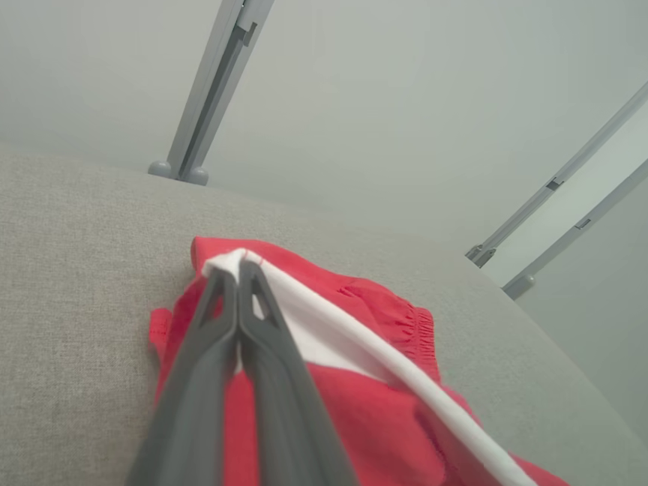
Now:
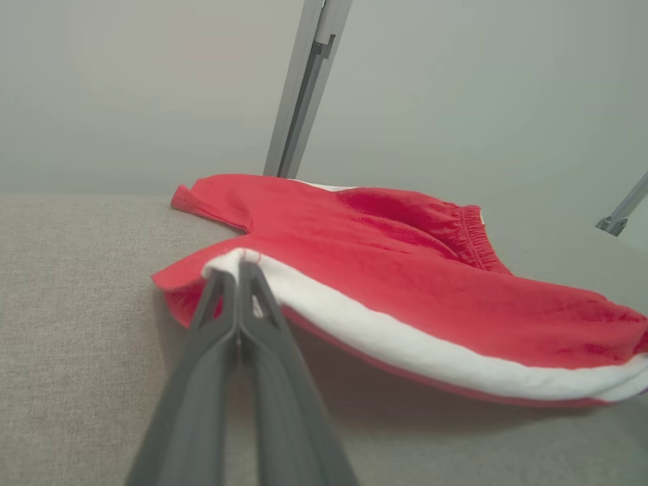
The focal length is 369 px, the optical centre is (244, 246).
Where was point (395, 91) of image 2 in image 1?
[309, 93]
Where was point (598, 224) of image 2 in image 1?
[469, 251]
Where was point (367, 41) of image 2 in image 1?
[288, 38]
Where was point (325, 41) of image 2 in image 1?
[246, 28]
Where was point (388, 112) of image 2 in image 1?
[300, 113]
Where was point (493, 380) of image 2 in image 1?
hidden
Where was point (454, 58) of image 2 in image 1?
[366, 74]
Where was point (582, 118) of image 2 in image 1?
[470, 154]
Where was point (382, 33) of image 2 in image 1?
[303, 33]
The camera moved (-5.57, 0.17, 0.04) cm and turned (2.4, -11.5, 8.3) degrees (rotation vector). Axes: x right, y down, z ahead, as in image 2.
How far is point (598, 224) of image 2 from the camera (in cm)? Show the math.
Match in image 1: (469, 251)
Lens distortion: too large to triangulate
Depth ≈ 96.8 cm
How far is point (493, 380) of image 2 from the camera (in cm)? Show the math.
Match in image 1: hidden, so can't triangulate
Depth ≈ 16.4 cm
